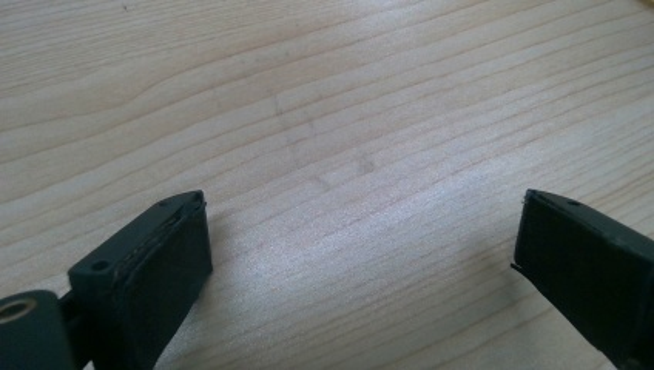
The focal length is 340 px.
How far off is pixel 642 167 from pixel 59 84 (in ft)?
0.69

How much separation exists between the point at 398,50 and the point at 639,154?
0.311ft

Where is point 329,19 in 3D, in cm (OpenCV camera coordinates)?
(0.1, -6.7, 13.5)

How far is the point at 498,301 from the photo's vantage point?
0.10 metres

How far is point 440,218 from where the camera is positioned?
0.11m

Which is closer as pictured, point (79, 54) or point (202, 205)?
point (202, 205)

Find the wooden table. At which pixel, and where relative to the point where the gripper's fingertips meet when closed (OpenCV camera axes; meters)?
(324,100), offset (-0.011, -0.038, 0.008)

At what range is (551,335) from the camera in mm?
96

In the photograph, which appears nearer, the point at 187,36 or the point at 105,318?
the point at 105,318

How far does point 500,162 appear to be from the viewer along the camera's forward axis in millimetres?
116

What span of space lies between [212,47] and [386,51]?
0.07m

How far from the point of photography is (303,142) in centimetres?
11.5

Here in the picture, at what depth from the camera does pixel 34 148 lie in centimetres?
11.0

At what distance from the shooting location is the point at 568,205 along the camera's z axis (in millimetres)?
75

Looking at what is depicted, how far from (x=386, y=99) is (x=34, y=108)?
0.12 meters

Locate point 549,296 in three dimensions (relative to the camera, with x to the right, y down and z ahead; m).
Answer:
(0.053, 0.027, 0.079)

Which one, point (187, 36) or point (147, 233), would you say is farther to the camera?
point (187, 36)

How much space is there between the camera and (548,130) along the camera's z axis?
0.398ft
